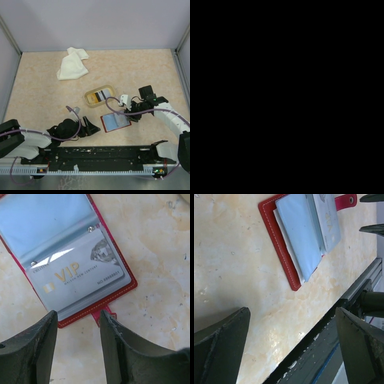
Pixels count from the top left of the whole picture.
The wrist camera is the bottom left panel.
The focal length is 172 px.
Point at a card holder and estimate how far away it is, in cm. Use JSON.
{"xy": [46, 233], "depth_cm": 17.5}
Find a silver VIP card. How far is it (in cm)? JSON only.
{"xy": [77, 275], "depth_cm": 17.6}
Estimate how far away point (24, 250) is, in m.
0.18
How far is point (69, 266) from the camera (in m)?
0.17
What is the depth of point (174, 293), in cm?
19.4
